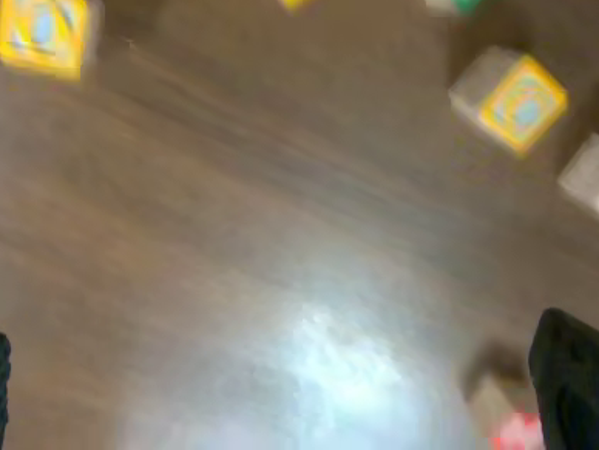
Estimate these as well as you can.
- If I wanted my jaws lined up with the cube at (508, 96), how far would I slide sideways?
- Right 10.9 cm
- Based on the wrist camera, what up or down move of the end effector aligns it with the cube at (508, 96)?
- Up 0.8 cm
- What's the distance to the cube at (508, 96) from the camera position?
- 21.2 cm
